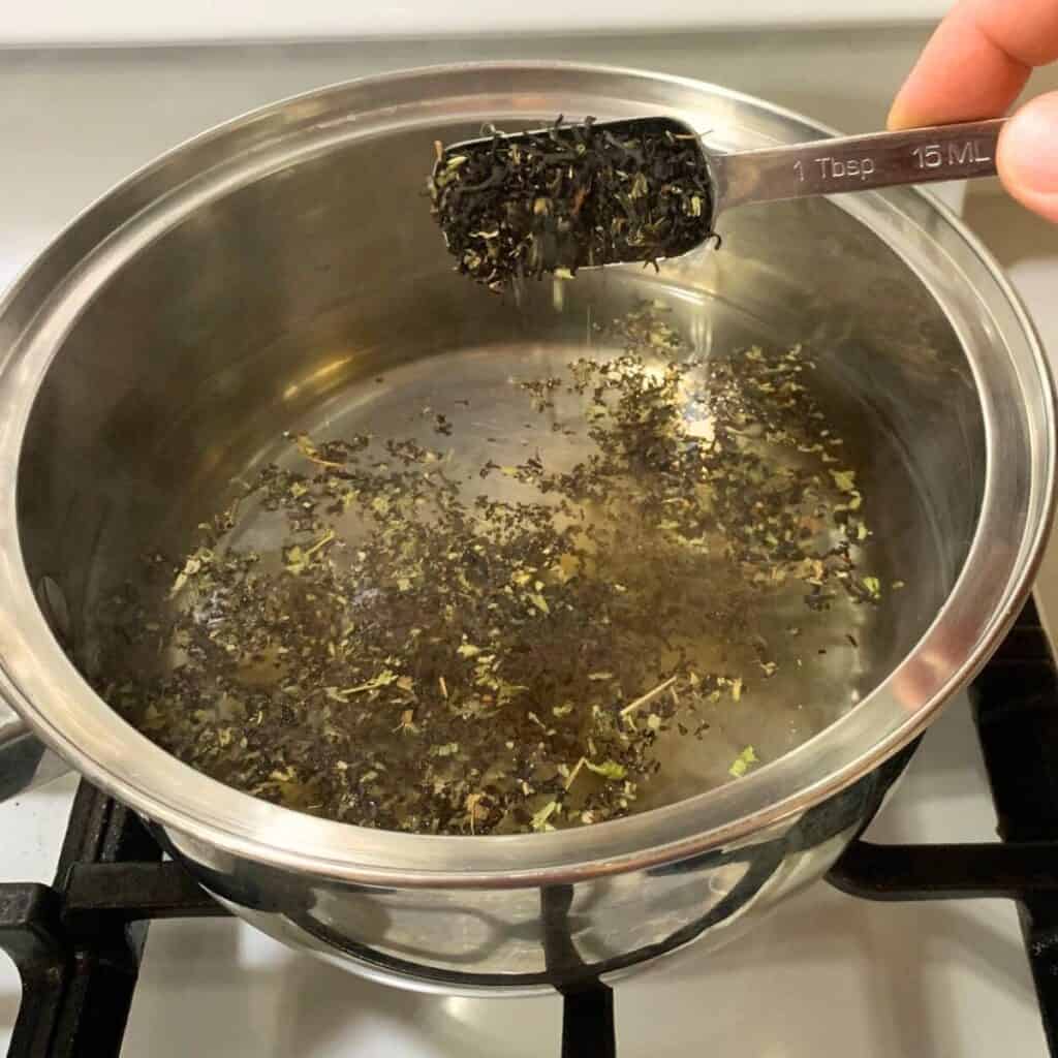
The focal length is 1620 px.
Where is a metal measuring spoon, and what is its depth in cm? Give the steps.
Location: (662, 207)
Edge pixels: (434, 211), (993, 147)
Span in the image = √((993 - 434)² + (211 - 147)²) = 563 px
Actual span ≈ 10.3 cm
Depth = focal length × actual span / span in the image = 1620 × 10.3 / 563 = 29.6 cm
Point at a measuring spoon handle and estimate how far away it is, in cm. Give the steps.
Location: (857, 162)
Edge pixels: (717, 181), (997, 143)
Span in the image = √((997 - 717)² + (181 - 143)²) = 283 px
Actual span ≈ 4.8 cm
Depth = focal length × actual span / span in the image = 1620 × 4.8 / 283 = 27.5 cm
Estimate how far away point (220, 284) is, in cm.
33.5
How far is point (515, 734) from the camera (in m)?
0.304
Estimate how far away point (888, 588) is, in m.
0.318
